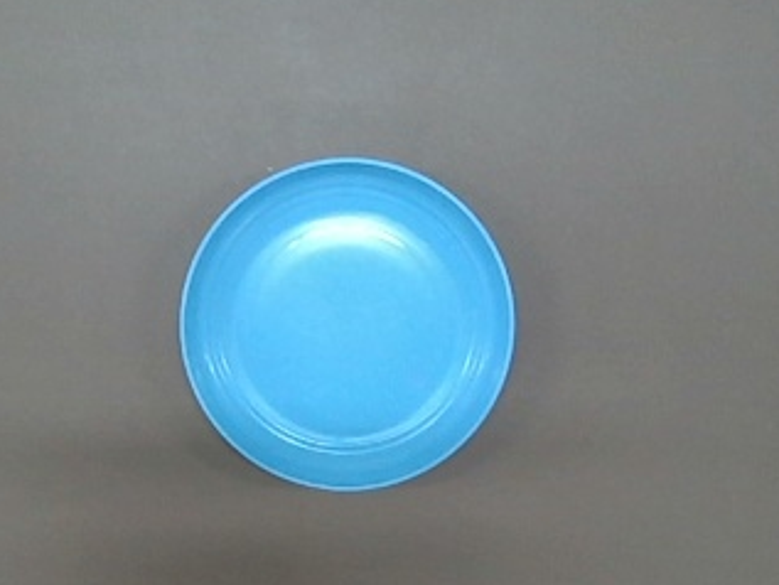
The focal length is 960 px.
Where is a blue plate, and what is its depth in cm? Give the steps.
Pixel: (345, 323)
Edges: (180, 324), (514, 324)
Size in the image = 514 - 180 = 334 px
Physical size ≈ 19.7 cm
Depth = focal length * physical size / size in the image = 960 * 19.7 / 334 = 56.6 cm
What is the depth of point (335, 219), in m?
0.570
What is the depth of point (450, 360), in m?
0.582
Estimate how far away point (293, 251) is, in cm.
57.3
